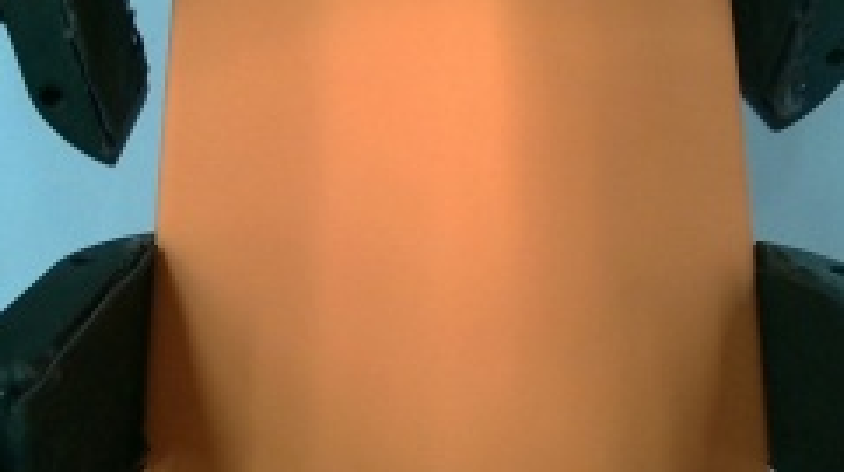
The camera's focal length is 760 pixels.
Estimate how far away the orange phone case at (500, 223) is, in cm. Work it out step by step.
Real size ~ 6.4 cm
Edges: (159, 223), (747, 223)
Apparent size = 747 - 159 = 588 px
Distance = focal length * real size / apparent size = 760 * 6.4 / 588 = 8.3 cm
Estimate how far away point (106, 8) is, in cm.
10.6
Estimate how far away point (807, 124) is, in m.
0.18
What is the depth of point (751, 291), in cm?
8.1
